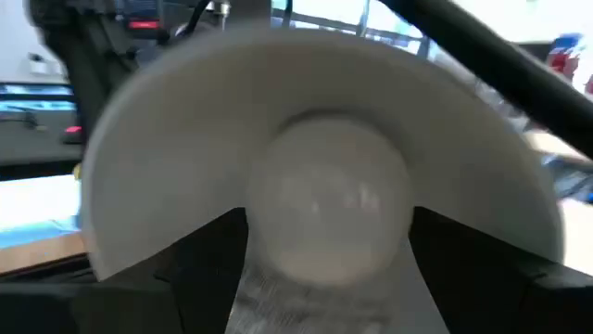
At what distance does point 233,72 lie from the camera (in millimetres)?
85

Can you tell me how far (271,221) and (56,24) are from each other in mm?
426

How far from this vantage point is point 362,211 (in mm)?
105

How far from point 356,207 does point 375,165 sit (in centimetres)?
1.6

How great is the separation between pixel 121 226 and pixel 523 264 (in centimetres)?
11.3

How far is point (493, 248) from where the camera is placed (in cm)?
7.1

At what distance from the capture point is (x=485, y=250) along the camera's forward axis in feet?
0.231

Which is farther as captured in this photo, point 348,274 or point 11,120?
point 11,120

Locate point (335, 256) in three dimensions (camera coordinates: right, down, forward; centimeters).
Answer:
(1.2, 3.1, 10.7)

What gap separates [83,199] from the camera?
0.090 meters

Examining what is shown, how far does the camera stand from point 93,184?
0.090m

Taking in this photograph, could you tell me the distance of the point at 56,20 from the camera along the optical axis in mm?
355

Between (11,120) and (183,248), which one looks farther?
(11,120)

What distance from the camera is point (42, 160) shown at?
648mm

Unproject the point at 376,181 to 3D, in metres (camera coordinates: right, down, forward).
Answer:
(0.026, 0.004, 0.104)

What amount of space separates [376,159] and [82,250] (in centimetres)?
60.0

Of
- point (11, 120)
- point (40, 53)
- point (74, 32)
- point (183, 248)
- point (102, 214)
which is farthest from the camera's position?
point (40, 53)

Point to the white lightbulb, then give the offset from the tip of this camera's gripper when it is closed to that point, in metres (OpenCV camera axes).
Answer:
[329, 199], offset (-0.001, -0.008, -0.005)
